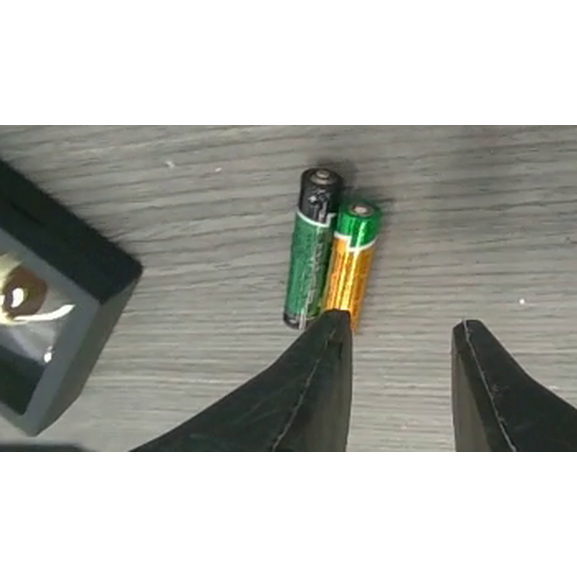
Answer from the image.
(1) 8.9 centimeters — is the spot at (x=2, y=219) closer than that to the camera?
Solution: no
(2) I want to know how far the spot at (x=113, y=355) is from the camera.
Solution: 24 centimeters
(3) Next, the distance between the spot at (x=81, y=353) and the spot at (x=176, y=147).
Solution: 7 centimeters
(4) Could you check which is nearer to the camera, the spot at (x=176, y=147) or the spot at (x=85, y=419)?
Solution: the spot at (x=176, y=147)
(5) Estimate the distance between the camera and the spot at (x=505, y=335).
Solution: 17 centimeters
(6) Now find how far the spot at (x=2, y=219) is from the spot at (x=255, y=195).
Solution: 7 centimeters
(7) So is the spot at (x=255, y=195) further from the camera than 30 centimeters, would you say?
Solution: no
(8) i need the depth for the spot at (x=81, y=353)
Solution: 22 centimeters
